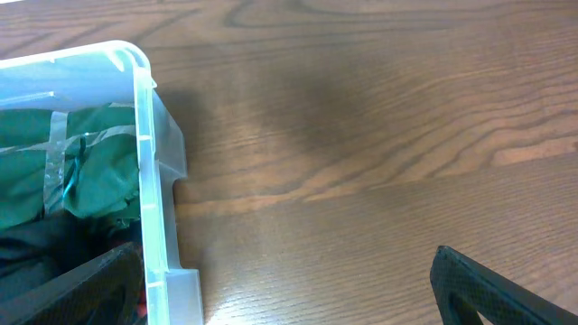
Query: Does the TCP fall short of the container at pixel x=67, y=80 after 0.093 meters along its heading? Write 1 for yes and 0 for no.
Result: 1
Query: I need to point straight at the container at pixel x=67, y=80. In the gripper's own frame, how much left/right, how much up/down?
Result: It's 7.3 inches left and 1.2 inches up.
